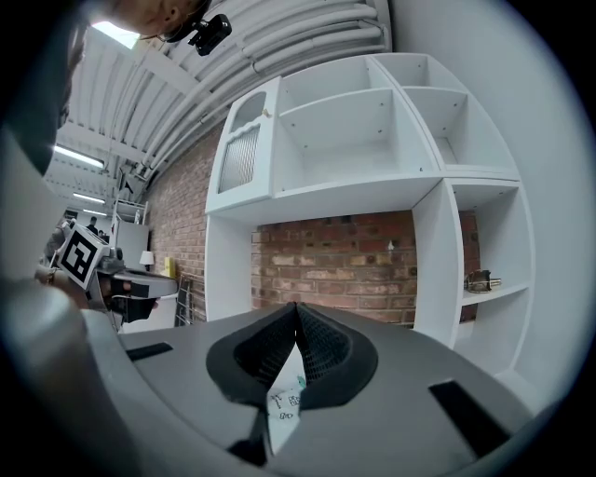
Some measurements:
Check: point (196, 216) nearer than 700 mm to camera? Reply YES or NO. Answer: NO
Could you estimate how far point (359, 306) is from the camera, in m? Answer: 0.512 m
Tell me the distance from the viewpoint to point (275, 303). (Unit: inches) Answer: 25.9 in
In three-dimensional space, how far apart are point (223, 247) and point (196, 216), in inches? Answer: 31.9 in
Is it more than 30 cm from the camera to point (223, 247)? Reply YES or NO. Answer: YES
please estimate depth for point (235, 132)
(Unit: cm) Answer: 46.6 cm
